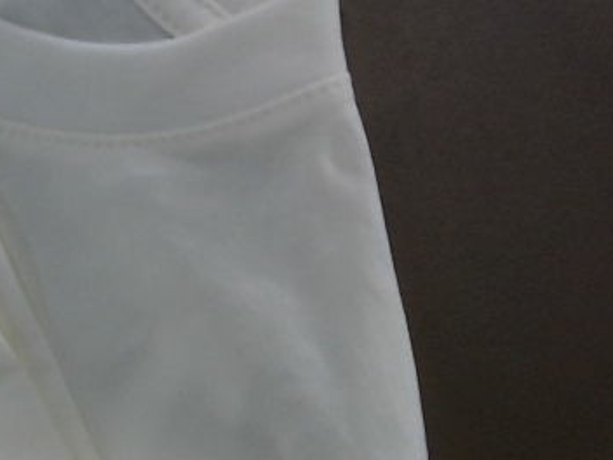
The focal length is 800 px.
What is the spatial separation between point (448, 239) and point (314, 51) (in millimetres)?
49

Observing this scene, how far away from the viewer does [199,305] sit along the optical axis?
0.165 m

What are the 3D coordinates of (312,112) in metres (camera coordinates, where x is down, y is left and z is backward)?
(-0.025, -0.001, -0.168)

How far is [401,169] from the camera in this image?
0.550 ft

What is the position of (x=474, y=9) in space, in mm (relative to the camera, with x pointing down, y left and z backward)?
(-47, -36, -169)

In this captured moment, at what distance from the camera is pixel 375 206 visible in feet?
0.548

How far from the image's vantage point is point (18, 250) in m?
0.173

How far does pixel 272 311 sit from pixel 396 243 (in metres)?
0.029

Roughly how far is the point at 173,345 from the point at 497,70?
0.088 meters

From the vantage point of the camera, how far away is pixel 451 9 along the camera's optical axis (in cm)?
17.0

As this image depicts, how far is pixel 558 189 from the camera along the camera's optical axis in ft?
0.540

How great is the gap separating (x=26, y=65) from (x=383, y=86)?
0.252 feet

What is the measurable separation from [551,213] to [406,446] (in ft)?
0.182

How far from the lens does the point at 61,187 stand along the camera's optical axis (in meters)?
0.172

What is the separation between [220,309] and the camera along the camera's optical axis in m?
0.164

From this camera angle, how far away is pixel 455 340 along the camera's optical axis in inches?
6.44

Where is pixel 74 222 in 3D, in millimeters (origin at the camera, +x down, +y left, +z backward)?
(-2, 49, -172)
